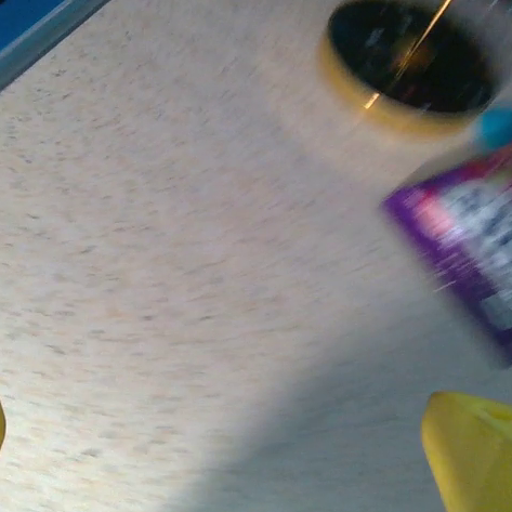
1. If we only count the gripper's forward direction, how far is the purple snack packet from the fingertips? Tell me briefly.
Still 197 millimeters.
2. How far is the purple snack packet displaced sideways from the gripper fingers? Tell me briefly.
Looks like 176 millimeters right.
